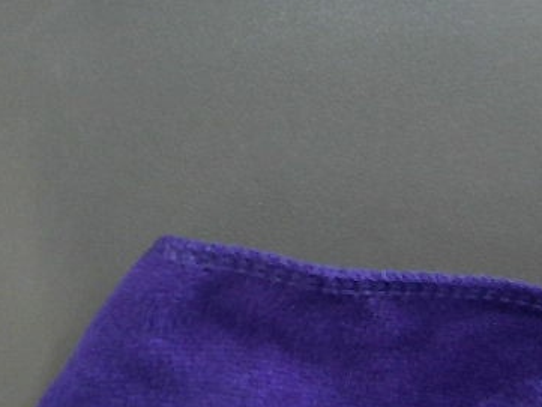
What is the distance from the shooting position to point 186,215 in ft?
0.567

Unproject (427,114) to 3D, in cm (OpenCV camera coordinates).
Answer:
(3.8, -2.2, 16.6)

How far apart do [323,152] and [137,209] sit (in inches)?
1.87

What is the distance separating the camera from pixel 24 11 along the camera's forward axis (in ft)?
0.586

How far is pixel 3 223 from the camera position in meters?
0.178

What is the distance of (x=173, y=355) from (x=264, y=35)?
79 mm

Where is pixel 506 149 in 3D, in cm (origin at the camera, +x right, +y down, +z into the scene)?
(5.7, -1.3, 16.4)

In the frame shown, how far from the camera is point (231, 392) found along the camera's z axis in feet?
0.522

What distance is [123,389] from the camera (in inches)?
6.36

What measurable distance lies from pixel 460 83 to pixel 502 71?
1.1 cm

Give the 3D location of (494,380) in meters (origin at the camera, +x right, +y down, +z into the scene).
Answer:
(0.052, 0.042, 0.158)

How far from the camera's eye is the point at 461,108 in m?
0.165

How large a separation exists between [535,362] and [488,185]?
0.043 meters

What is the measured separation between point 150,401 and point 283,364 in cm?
3.1

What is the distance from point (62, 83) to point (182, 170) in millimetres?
36

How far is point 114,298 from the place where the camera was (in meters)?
0.162

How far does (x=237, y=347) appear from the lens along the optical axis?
160 mm

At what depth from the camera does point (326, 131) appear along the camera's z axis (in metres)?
0.169
